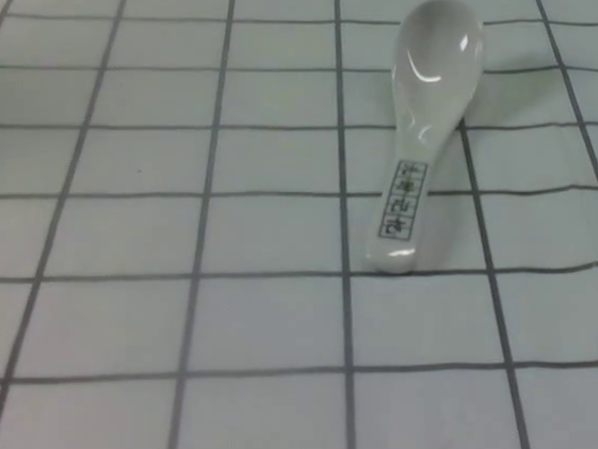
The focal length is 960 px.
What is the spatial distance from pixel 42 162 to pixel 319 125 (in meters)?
0.101

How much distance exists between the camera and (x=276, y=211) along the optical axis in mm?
344

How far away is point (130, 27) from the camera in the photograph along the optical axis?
43.6cm

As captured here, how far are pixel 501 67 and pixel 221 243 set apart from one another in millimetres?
155

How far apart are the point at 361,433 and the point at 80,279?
107 mm

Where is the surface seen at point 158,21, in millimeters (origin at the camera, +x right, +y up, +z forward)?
(-61, 90, 439)

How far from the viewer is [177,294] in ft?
1.038

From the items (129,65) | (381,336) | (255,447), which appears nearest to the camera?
(255,447)

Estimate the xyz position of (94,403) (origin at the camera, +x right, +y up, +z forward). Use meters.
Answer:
(-0.056, -0.050, 0.287)

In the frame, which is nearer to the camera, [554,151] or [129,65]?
[554,151]

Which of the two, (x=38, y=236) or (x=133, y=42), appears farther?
(x=133, y=42)

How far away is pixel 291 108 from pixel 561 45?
12.9 centimetres

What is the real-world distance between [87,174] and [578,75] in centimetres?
20.4

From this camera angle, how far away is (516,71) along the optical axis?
40.7cm

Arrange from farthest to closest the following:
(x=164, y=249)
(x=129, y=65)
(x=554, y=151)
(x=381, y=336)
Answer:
(x=129, y=65) → (x=554, y=151) → (x=164, y=249) → (x=381, y=336)

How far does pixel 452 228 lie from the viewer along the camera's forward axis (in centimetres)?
33.5

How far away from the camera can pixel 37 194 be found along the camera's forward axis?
0.354 m

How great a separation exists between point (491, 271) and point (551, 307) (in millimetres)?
24

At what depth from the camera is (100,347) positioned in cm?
30.2

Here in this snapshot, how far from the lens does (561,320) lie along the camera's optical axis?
302 millimetres

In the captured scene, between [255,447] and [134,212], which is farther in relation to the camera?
[134,212]

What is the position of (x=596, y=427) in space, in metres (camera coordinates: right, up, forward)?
(0.085, -0.058, 0.271)

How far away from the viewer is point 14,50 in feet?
1.389
